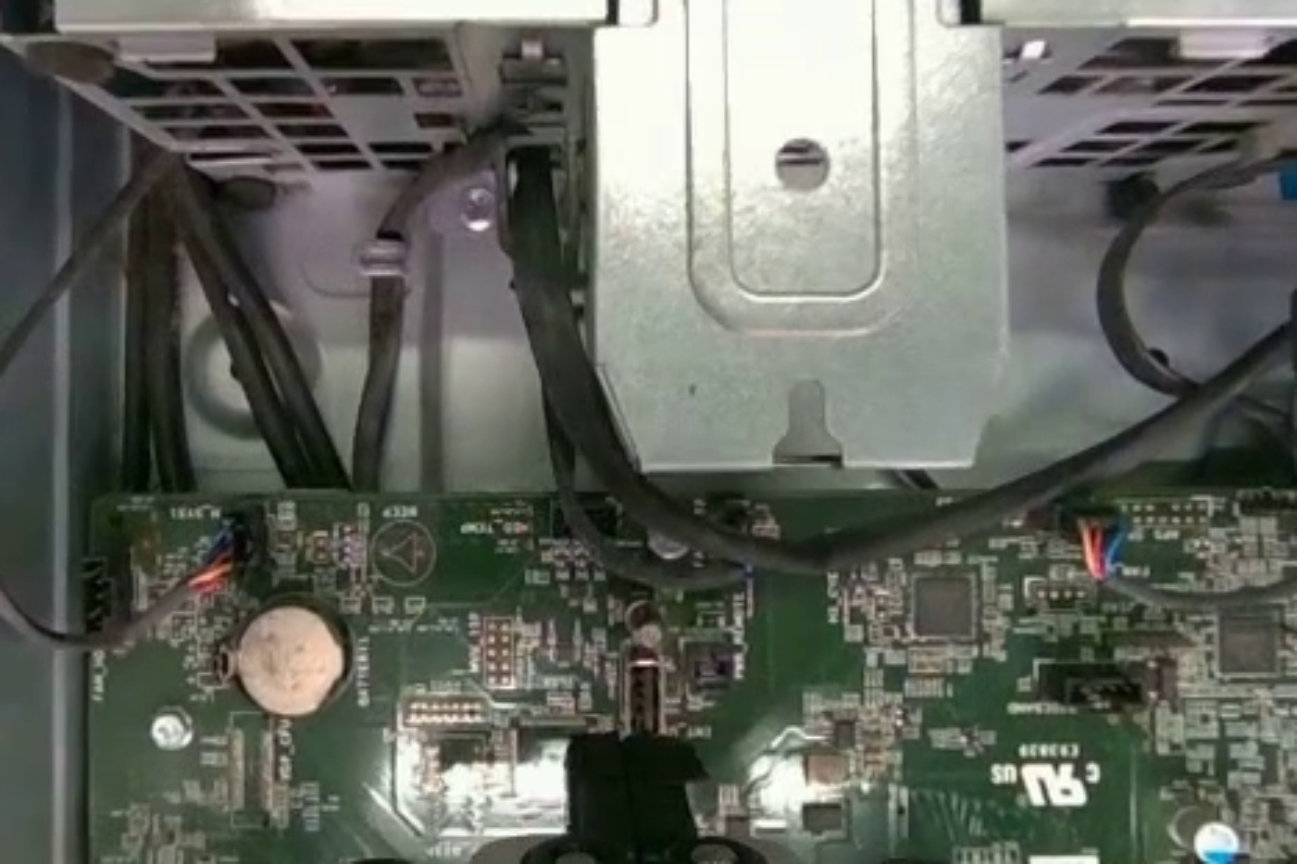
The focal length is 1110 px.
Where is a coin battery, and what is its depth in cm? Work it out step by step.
Position in the image: (287, 662)
Edge pixels: (251, 620), (329, 699)
Size in pixels = √((329 - 251)² + (699 - 620)²) = 111 px
Physical size ≈ 2.0 cm
Distance = focal length · physical size / size in pixels = 1110 · 2.0 / 111 = 20.0 cm
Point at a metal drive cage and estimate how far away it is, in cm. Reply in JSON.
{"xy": [795, 234], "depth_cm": 12.9}
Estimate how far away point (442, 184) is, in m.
0.212
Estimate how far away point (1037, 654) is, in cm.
20.8
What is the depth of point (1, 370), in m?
0.175
